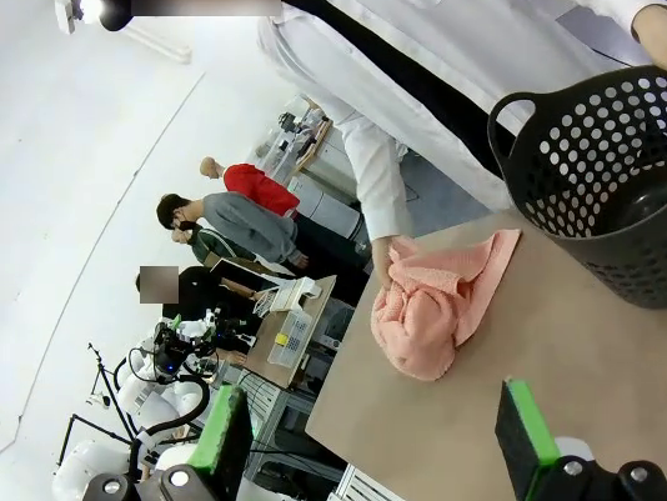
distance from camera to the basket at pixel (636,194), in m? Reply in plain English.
From the viewpoint of this photo, the basket at pixel (636,194) is 0.52 meters away.
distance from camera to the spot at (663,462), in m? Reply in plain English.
From the viewpoint of this photo, the spot at (663,462) is 0.35 meters away.
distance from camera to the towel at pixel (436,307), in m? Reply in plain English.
From the viewpoint of this photo, the towel at pixel (436,307) is 0.80 meters away.
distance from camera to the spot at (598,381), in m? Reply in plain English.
From the viewpoint of this photo, the spot at (598,381) is 0.49 meters away.
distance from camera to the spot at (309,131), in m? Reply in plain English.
From the viewpoint of this photo, the spot at (309,131) is 4.34 meters away.
